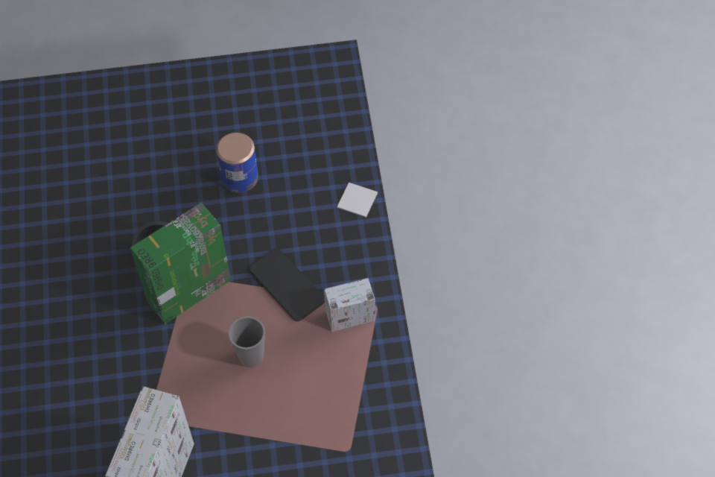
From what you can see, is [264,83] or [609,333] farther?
[609,333]

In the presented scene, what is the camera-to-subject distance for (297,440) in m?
2.328

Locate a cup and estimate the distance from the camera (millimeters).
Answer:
[248,340], 2406 millimeters

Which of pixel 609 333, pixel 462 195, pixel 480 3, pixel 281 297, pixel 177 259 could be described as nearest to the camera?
pixel 177 259

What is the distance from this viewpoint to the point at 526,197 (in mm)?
3324

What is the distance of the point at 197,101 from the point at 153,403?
803 mm

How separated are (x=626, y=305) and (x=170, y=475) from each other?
54.24 inches

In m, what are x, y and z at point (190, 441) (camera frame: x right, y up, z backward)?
(-0.295, -0.359, -2.296)

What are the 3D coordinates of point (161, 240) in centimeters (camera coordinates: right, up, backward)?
(-34.7, -0.3, -230.5)

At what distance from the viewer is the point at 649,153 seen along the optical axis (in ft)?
11.122

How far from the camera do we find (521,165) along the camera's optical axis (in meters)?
3.374

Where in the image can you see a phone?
[287, 285]

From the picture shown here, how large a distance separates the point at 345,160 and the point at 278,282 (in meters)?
0.313

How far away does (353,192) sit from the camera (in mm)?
2593

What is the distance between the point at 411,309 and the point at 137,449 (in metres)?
1.181

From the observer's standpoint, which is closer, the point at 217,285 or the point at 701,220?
the point at 217,285

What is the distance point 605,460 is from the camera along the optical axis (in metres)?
2.958

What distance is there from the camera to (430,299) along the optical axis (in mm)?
3176

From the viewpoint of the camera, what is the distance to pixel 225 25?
11.899 ft
